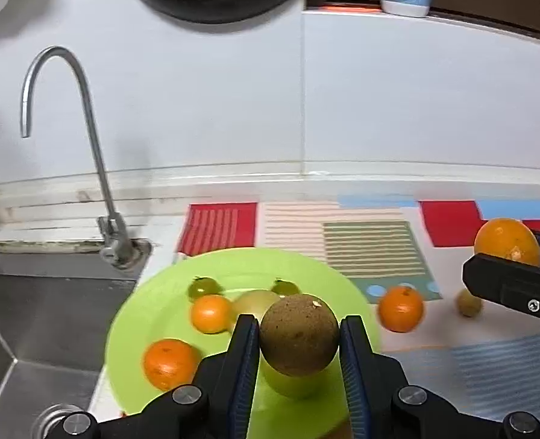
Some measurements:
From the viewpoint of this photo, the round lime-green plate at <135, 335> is 28.7 cm away.
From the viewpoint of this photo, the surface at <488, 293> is 12.9 cm away.
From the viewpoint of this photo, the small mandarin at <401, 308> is 28.4 cm away.
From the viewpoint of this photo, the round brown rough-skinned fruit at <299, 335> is 11.2 cm away.
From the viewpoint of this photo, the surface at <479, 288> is 13.2 cm away.
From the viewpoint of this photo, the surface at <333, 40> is 38.0 cm away.
